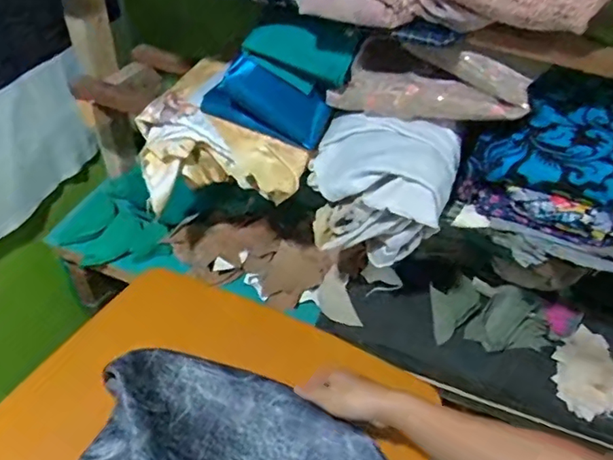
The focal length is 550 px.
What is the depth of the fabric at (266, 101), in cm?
69.8
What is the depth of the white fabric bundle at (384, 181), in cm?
71.8
